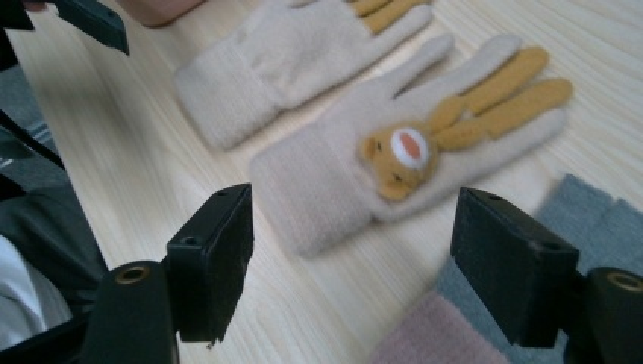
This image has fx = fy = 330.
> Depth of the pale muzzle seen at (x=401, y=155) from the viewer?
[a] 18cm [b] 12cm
[a]
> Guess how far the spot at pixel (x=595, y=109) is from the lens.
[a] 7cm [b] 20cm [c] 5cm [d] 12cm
[b]
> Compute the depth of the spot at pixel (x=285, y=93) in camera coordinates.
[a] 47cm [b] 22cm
[b]
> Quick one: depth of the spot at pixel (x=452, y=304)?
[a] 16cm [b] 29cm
[a]
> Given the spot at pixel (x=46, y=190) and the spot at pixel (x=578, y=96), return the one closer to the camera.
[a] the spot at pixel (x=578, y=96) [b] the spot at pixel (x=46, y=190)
[a]
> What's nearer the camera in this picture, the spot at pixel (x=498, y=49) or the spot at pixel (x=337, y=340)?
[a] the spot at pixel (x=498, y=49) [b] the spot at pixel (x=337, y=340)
[b]
